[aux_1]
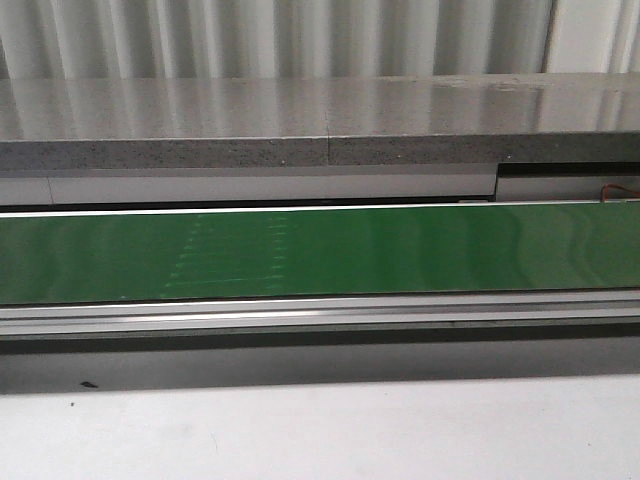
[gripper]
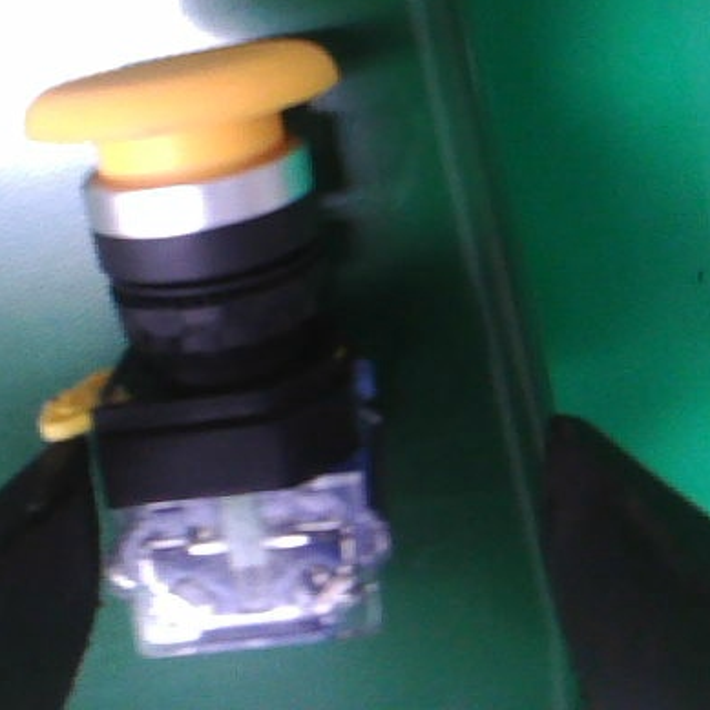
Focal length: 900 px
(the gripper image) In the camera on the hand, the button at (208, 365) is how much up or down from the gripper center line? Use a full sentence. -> Aligning the fingers with the button at (208, 365), as seen in the wrist camera, takes a vertical move of 0.017 m up.
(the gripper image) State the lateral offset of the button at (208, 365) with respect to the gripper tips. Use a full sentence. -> The arm's lateral step to align the jaws with the button at (208, 365) is 0.016 m left.
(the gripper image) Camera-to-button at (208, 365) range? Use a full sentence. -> The button at (208, 365) is at a depth of 0.113 m.
